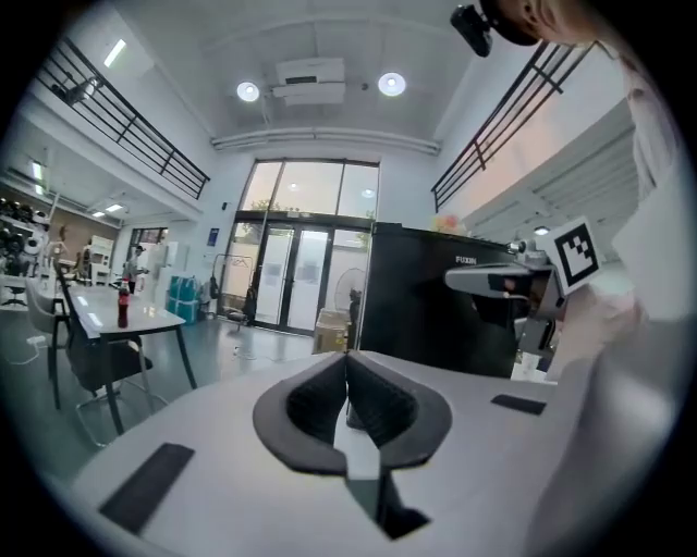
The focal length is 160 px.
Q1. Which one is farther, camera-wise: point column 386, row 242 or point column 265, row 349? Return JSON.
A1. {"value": "point column 265, row 349"}

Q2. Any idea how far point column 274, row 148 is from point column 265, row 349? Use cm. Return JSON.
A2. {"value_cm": 483}

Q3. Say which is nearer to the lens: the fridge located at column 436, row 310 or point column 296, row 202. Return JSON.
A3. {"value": "fridge located at column 436, row 310"}

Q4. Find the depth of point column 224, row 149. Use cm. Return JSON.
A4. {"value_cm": 361}

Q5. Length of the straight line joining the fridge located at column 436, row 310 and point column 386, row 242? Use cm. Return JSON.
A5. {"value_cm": 19}

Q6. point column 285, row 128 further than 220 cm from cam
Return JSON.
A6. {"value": true}

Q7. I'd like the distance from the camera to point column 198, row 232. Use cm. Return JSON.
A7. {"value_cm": 337}

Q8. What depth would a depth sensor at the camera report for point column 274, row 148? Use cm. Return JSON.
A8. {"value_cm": 363}

